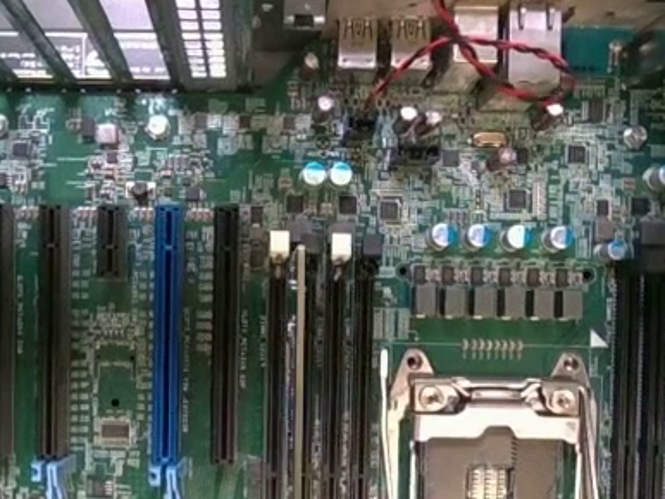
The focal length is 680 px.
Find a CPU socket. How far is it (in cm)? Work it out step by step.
Pixel: (495, 487)
Endpoints: (391, 485), (596, 485)
Apparent size = 596 - 391 = 205 px
Physical size ≈ 7.4 cm
Distance from the camera = focal length · physical size / apparent size = 680 · 7.4 / 205 = 24.5 cm
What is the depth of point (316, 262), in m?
0.235
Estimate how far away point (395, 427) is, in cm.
24.1
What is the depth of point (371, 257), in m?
0.225
